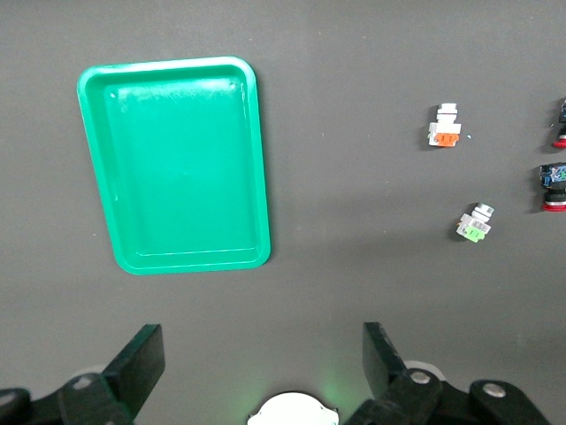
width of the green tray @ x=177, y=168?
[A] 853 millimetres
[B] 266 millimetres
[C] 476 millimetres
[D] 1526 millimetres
[B]
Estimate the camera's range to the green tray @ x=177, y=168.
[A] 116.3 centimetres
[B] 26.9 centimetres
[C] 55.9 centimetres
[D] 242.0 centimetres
[C]
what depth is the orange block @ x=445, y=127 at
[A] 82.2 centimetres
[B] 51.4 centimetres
[B]
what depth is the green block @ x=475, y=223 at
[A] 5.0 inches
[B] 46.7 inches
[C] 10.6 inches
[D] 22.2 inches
[D]
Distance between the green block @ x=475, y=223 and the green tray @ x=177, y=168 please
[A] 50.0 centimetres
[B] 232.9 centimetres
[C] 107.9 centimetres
[A]
